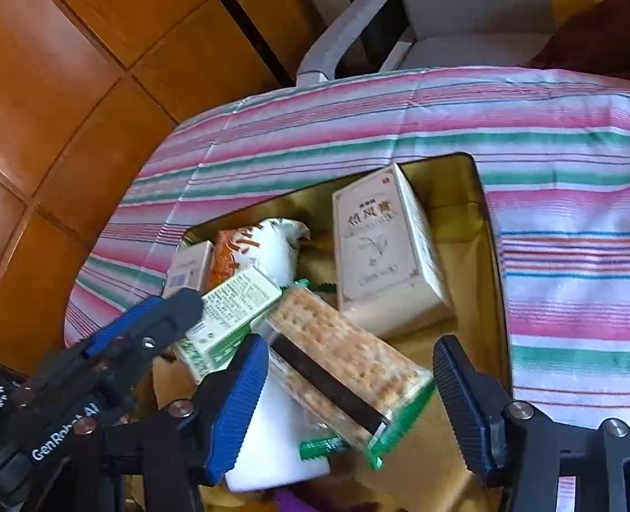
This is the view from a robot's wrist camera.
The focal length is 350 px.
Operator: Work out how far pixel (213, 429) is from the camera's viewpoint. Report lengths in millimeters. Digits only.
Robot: 75
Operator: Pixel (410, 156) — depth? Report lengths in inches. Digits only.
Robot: 11.7
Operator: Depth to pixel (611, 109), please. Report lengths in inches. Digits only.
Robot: 7.9
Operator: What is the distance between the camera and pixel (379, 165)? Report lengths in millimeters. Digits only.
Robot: 312
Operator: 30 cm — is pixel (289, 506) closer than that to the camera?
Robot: yes
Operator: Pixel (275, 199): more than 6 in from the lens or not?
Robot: yes
